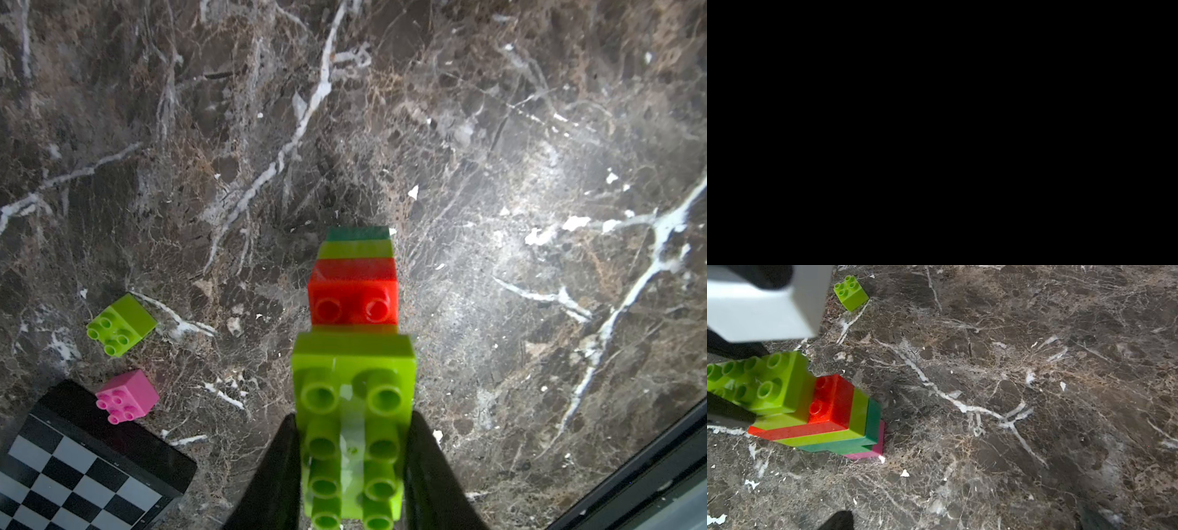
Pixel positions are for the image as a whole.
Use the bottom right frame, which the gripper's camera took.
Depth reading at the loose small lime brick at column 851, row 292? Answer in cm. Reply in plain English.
Depth: 33.1 centimetres.
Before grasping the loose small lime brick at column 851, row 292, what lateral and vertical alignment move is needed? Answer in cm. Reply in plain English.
I'd say 14.7 centimetres left and 2.7 centimetres up.
